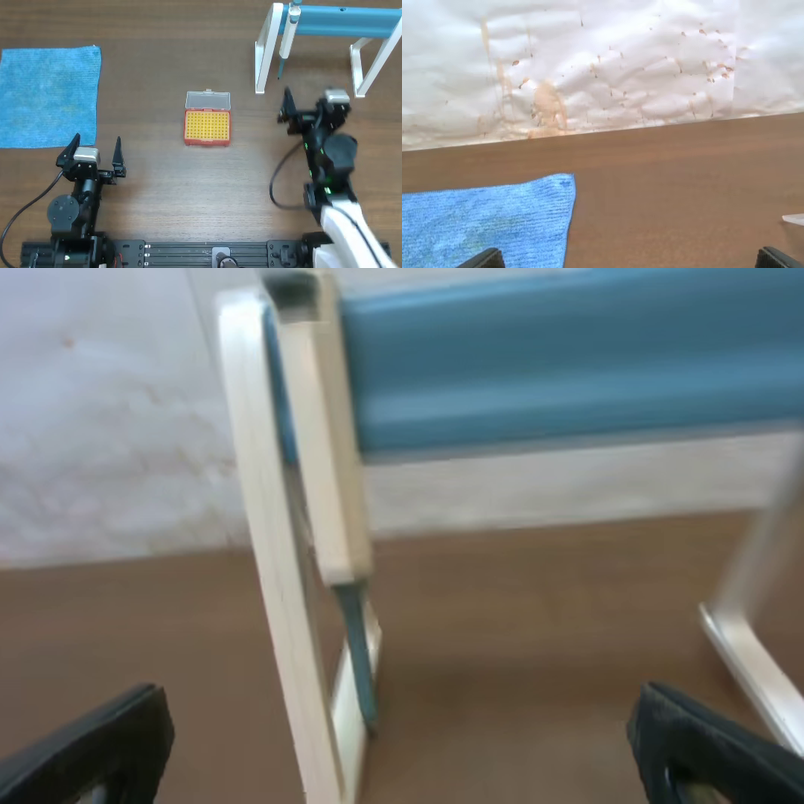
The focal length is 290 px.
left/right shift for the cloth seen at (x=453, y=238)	left 9.1 inches
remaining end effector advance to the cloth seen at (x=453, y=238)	7.7 inches
